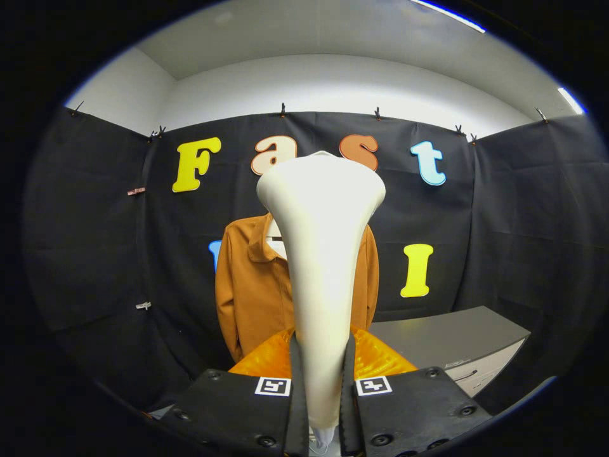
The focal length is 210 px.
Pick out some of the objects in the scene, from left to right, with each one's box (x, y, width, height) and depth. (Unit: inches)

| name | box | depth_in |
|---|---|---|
| black curtain | [141, 112, 332, 257] | 33.6 |
| yellow letter | [173, 137, 48, 55] | 34.0 |
| brown jacket | [215, 213, 164, 149] | 19.7 |
| yellow letter | [251, 135, 46, 40] | 35.6 |
| grey cabinet | [369, 307, 161, 89] | 15.4 |
| yellow letter | [400, 244, 33, 54] | 37.5 |
| blue letter | [410, 141, 36, 45] | 36.7 |

